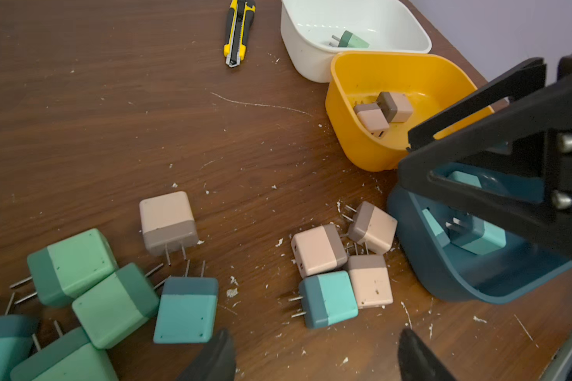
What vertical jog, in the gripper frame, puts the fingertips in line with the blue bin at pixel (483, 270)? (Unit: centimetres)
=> 14.6 down
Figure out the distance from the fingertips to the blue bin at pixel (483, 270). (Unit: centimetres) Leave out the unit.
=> 31.5
